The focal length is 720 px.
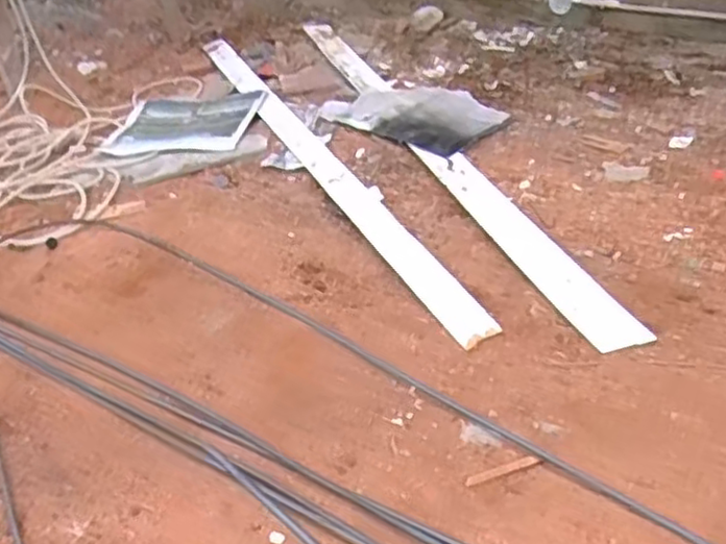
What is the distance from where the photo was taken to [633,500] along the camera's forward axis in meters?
0.745

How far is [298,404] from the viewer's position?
910 millimetres

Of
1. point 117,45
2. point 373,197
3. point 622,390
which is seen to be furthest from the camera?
point 117,45

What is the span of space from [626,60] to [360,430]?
4.027ft

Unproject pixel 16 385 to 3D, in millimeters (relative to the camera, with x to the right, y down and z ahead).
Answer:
(-468, 153, 978)

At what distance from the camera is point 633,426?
0.836 meters

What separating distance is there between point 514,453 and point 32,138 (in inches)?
55.76

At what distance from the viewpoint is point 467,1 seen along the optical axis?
198.1cm

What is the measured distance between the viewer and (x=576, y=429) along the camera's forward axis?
84.4cm

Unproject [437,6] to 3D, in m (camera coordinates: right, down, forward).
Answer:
(0.209, -0.746, 2.036)

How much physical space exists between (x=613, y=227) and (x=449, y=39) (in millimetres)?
910

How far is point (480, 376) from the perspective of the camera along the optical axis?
3.082 ft

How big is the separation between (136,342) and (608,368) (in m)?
0.651

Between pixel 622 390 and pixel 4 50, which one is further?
pixel 4 50

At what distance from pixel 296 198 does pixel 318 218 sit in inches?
3.83

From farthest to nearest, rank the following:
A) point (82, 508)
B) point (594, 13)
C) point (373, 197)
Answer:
point (594, 13)
point (373, 197)
point (82, 508)

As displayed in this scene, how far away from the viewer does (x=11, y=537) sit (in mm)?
763

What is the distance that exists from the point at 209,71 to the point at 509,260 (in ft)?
3.889

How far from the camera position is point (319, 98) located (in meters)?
1.734

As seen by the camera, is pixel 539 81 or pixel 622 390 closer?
pixel 622 390

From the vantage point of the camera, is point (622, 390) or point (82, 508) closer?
point (82, 508)

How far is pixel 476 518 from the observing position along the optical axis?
75.0 centimetres

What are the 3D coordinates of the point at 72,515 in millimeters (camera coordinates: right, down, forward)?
(-314, 264, 784)
